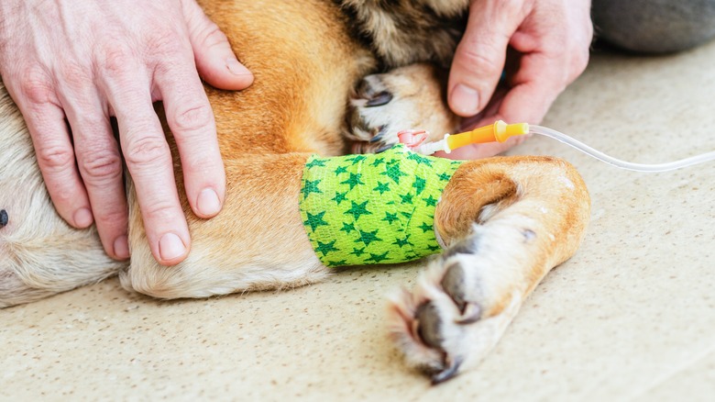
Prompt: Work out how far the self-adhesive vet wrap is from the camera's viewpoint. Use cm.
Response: About 47.6cm.

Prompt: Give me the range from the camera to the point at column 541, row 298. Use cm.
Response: About 45.4cm.

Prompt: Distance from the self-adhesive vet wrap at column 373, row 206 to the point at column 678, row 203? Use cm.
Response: About 16.5cm.

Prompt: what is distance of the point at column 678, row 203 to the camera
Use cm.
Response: About 51.9cm.

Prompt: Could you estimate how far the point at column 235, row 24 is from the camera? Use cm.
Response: About 55.9cm.

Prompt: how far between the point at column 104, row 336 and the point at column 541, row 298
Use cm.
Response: About 21.8cm.

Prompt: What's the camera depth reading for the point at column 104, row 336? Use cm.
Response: About 50.1cm.

